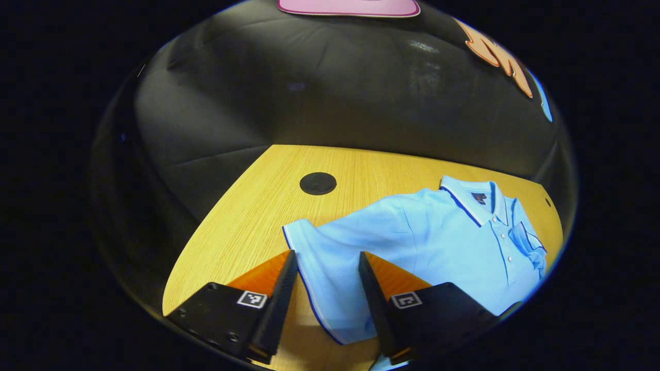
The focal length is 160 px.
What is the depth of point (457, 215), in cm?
18.1
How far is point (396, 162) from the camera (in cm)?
28.9
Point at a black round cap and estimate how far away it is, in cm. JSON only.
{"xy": [318, 183], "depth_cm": 23.5}
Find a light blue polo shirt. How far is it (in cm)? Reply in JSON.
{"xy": [443, 242], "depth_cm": 15.0}
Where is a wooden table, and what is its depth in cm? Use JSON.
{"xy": [248, 222], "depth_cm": 17.4}
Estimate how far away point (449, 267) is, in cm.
12.3
